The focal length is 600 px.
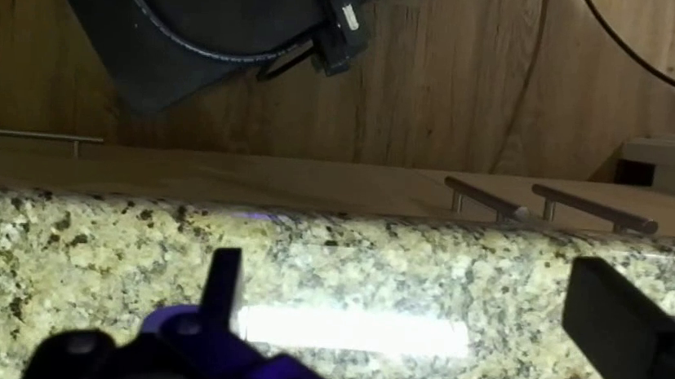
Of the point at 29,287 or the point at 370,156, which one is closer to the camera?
the point at 29,287

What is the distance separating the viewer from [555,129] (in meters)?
1.279

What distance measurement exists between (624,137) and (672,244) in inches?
40.64

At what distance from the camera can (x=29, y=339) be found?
0.323m

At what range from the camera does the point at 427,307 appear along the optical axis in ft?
1.117

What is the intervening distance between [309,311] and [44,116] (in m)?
1.005

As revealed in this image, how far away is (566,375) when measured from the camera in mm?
352

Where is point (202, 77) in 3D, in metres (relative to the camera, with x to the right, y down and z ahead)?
(-0.098, -0.080, 0.428)

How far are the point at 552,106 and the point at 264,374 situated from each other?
1279mm

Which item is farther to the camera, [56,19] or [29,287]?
[56,19]

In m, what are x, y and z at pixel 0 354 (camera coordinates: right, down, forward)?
(-0.189, 0.093, 0.324)

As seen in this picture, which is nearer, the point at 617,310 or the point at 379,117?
the point at 617,310

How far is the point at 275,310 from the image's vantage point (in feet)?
1.077

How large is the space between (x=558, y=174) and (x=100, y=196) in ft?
3.754

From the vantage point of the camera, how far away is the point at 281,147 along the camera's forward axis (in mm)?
1218

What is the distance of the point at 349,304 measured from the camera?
0.336 m

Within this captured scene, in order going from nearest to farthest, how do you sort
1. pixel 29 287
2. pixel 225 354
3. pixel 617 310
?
pixel 225 354
pixel 617 310
pixel 29 287

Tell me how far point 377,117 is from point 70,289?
96.7 centimetres

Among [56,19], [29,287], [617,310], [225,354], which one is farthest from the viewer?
[56,19]

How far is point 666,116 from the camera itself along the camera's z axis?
1.297 m

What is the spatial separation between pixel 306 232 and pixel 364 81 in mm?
929

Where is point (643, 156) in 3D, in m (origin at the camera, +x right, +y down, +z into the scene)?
(0.593, -0.063, 1.209)

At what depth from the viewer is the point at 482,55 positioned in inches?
48.88
